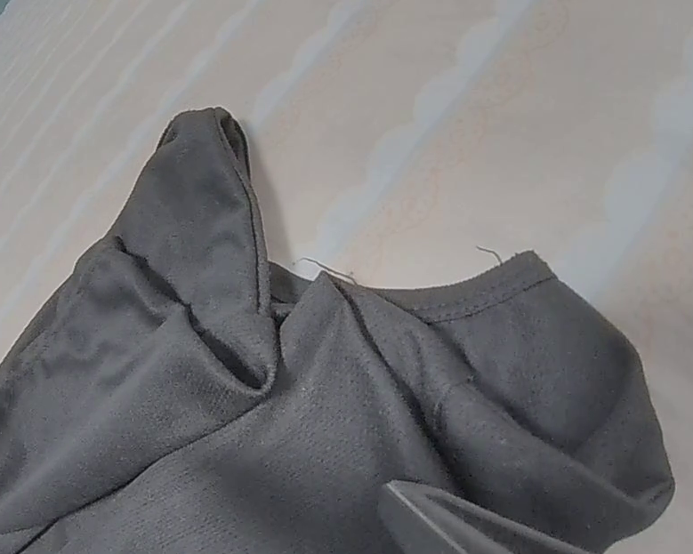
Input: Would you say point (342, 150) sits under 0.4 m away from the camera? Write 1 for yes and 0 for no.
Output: 1
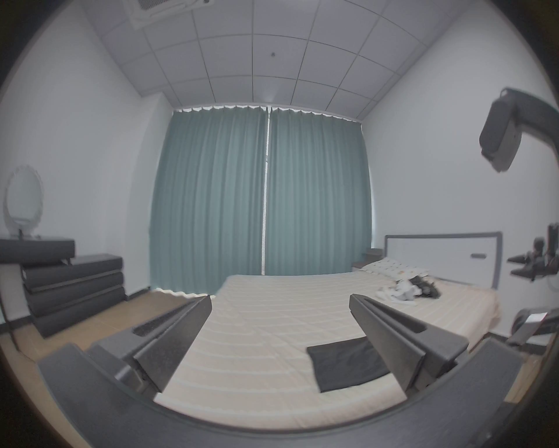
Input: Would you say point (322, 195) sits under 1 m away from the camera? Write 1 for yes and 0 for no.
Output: 0
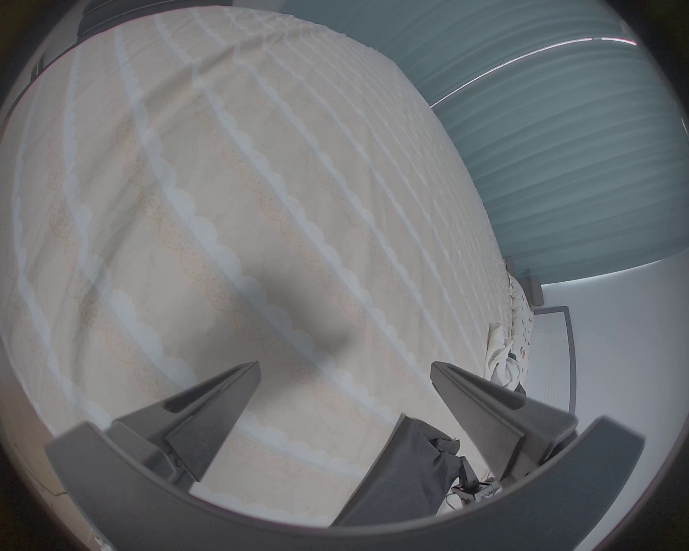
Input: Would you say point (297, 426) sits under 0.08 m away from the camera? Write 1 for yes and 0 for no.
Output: 0
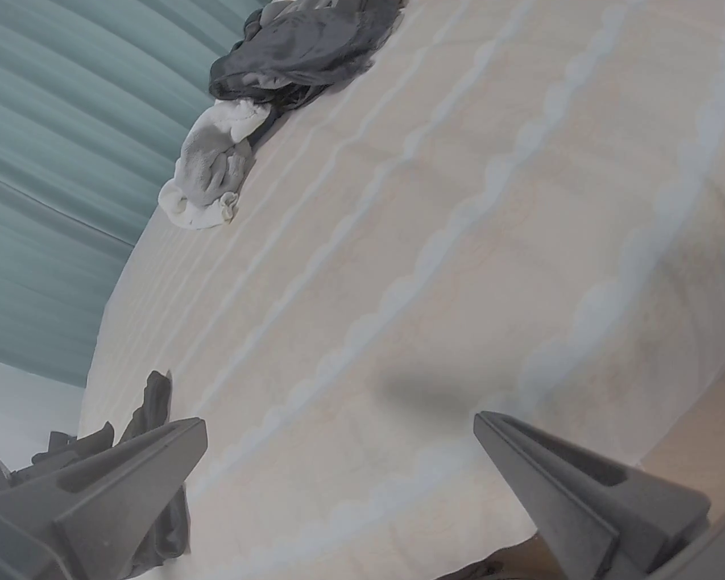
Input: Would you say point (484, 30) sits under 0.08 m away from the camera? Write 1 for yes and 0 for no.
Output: 0
